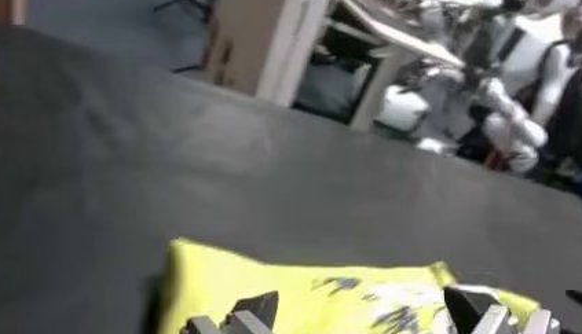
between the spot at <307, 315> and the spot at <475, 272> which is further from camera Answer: the spot at <475, 272>
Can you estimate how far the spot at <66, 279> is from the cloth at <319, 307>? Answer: 164 mm
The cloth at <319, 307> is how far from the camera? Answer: 321 mm
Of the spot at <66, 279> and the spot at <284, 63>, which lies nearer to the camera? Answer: the spot at <66, 279>
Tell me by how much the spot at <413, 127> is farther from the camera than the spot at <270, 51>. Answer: 1820 mm
